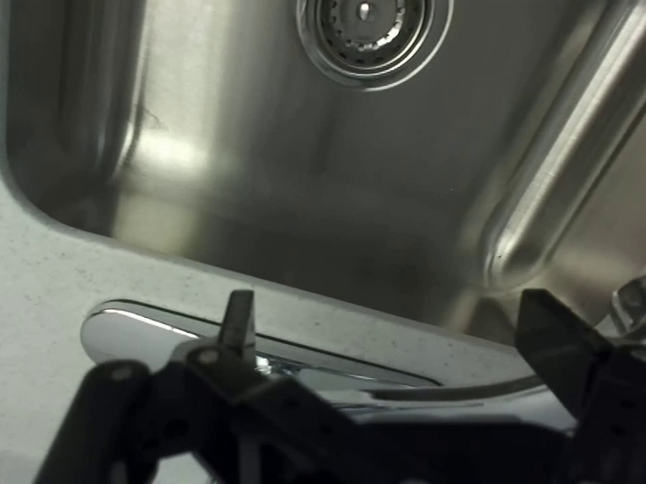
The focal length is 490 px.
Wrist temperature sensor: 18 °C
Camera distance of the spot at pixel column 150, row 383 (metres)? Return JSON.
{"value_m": 0.107}
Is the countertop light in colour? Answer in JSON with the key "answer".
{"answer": "yes"}
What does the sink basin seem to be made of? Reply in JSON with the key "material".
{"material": "stainless steel"}
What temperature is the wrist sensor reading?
The wrist temperature sensor reads 18 °C.
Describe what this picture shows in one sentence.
A dark robot gripper is over a shiny faucet and its base plate on a pale speckled countertop, next to a metal sink with a round drain.
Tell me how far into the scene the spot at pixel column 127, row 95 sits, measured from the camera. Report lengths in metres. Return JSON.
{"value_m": 0.383}
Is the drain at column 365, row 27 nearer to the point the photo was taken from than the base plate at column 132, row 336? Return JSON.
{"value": false}
